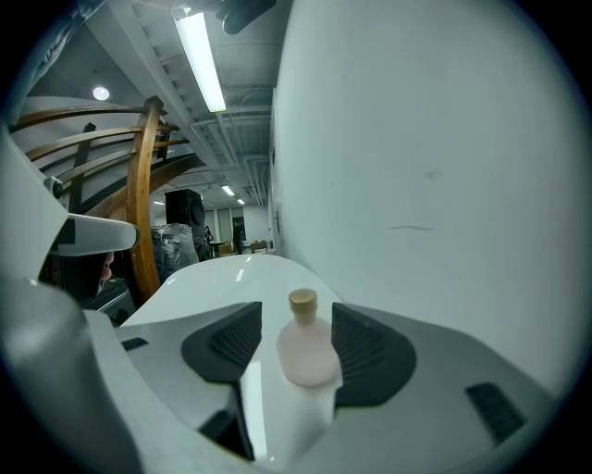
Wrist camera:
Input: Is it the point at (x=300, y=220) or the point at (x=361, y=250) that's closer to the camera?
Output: point at (x=361, y=250)
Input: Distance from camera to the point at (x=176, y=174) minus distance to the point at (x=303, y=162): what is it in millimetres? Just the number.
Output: 615
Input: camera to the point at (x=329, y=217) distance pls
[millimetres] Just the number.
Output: 328
